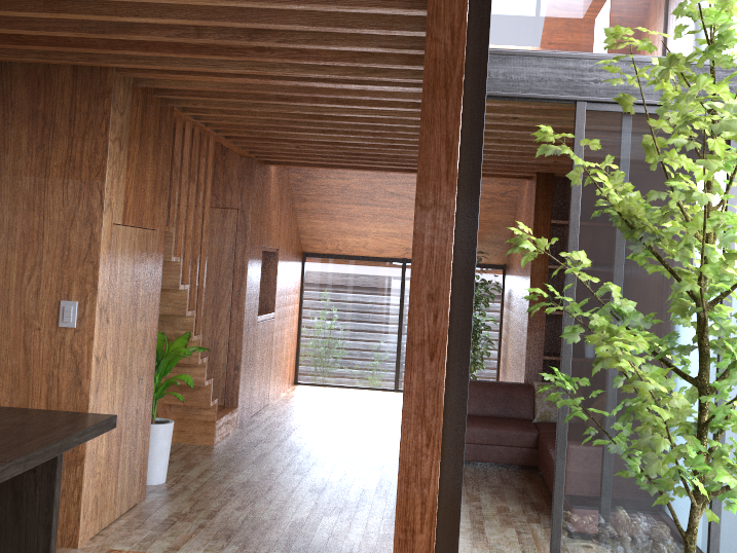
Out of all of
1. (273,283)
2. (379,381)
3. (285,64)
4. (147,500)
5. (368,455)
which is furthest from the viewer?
(379,381)

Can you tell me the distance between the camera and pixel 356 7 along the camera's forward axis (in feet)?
9.95

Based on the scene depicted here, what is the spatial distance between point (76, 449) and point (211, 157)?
2668 mm

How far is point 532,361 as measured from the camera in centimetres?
758

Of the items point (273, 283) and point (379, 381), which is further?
point (379, 381)

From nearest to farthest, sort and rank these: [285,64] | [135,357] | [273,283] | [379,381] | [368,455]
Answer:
[285,64] < [135,357] < [368,455] < [273,283] < [379,381]

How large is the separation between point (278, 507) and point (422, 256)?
350 centimetres

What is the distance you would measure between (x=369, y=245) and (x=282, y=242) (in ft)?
4.84

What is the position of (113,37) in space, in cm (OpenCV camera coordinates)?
(-104, -98, 371)

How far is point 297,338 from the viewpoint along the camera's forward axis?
35.3 feet

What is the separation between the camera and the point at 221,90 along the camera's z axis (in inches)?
187

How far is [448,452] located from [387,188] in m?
7.35

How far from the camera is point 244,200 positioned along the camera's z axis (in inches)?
305

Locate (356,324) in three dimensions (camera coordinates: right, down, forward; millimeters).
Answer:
(-143, 557, 10727)

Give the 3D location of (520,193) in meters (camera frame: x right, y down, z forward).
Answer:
(1.52, -0.83, 9.07)

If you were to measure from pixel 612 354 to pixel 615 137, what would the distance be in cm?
169

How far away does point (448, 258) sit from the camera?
87.4 inches

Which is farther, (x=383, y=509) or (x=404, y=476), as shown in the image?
(x=383, y=509)

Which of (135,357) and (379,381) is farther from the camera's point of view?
(379,381)

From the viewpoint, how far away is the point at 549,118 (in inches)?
201

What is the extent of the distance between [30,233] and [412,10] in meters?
2.38

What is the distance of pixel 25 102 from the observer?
445 cm

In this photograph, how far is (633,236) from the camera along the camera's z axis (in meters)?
3.25
